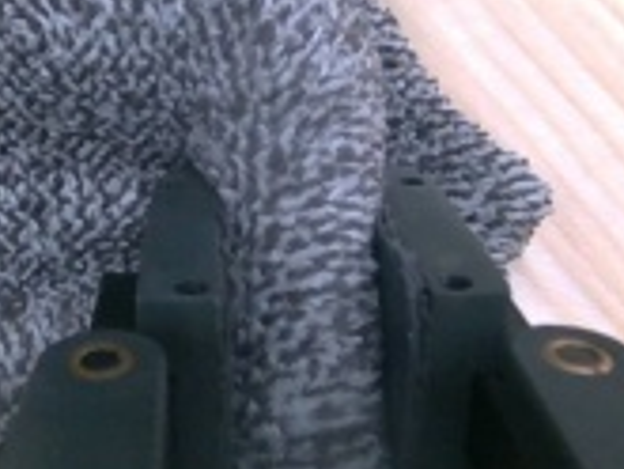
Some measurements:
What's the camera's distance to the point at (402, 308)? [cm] 7.9
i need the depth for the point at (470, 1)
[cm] 14.4
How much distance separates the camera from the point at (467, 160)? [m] 0.105
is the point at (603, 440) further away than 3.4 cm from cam Yes.
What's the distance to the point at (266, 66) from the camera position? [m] 0.082
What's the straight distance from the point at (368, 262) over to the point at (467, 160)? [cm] 2.7
